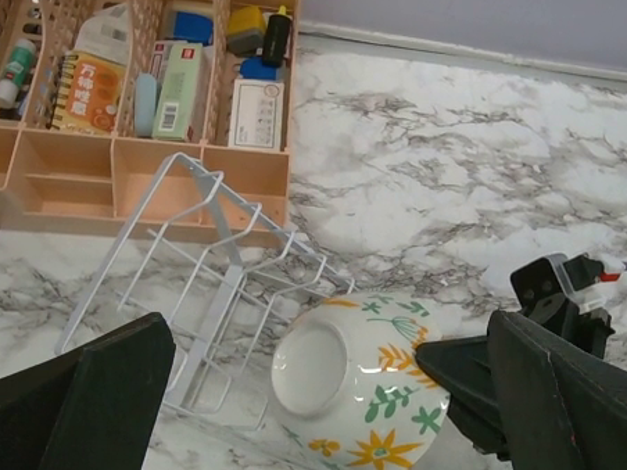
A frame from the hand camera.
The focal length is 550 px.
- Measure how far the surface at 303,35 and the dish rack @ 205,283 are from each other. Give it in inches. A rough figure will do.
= 14
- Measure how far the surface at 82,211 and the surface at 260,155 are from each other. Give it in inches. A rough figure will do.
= 7
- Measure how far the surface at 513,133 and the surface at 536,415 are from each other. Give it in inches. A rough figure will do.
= 25
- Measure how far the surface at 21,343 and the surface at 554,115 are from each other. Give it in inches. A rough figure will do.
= 26
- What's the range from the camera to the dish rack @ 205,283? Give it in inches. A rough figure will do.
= 22
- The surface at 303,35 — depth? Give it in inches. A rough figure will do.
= 28
